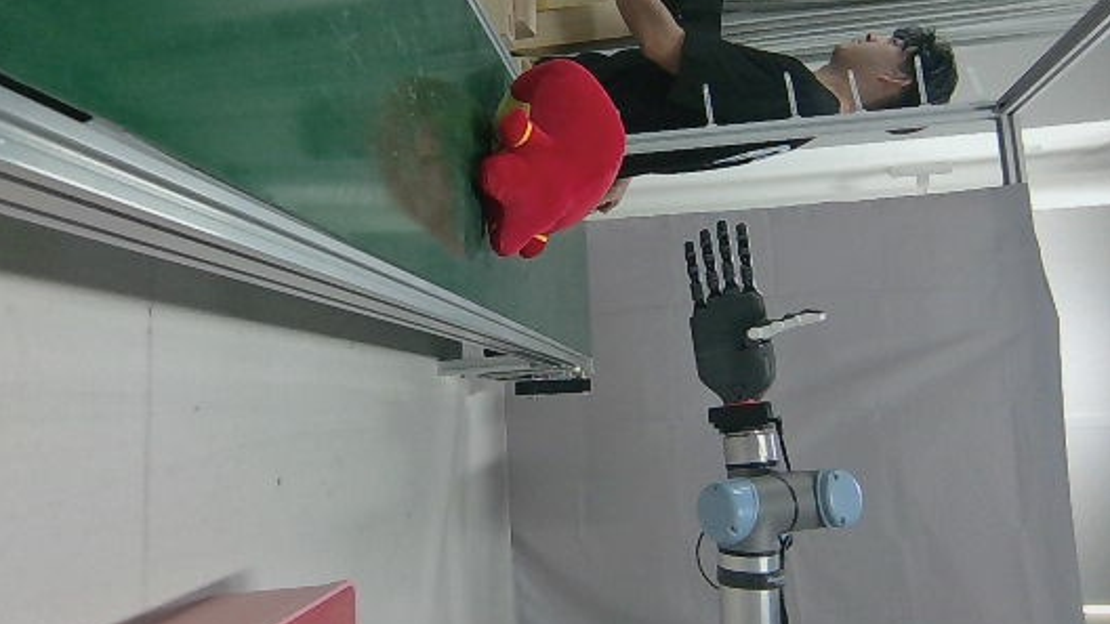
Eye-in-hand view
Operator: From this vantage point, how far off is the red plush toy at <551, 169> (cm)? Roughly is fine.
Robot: Roughly 81 cm from the viewpoint.
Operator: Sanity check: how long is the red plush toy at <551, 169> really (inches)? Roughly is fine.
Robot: around 7 in
